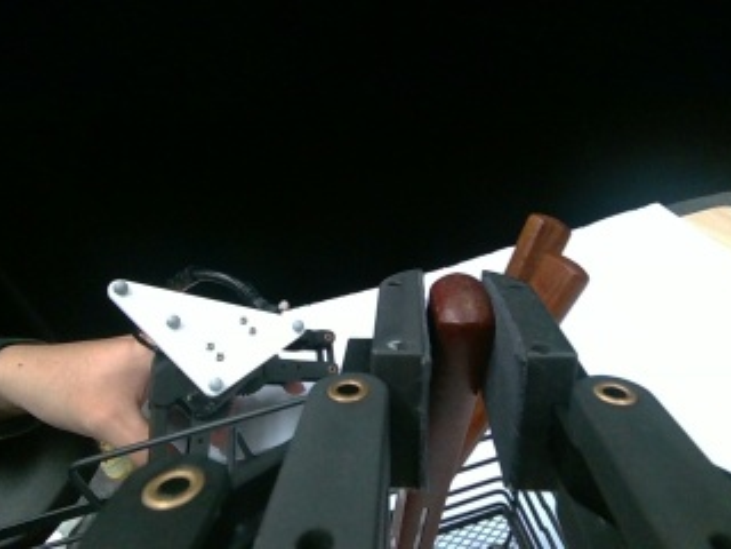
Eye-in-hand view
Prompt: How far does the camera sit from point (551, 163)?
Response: approx. 113.7 cm

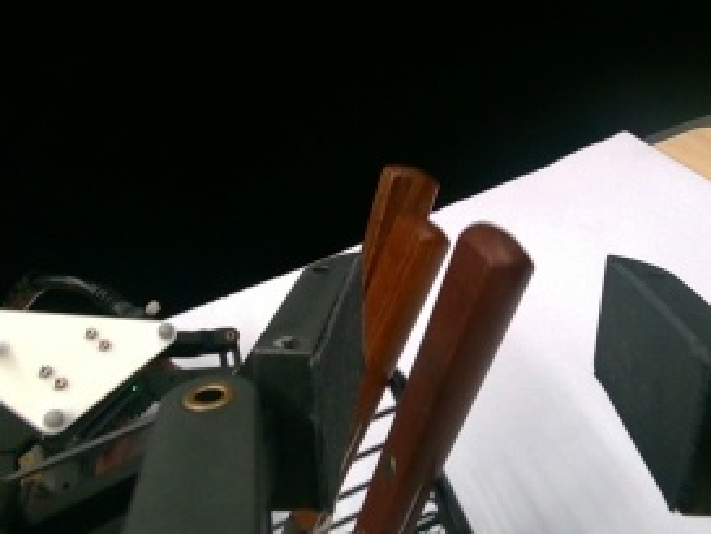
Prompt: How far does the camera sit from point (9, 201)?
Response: approx. 102.2 cm

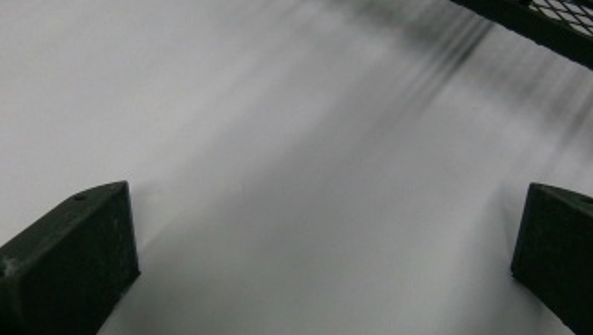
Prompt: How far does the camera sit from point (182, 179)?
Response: approx. 13.0 cm

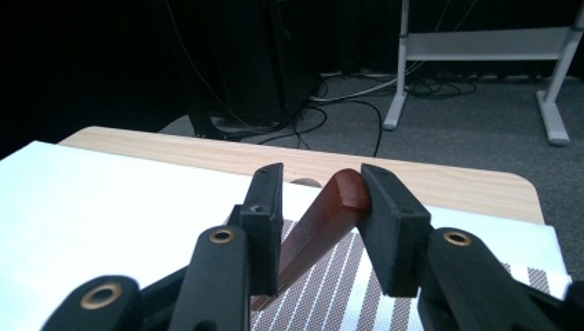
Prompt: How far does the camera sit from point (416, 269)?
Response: approx. 7.3 cm

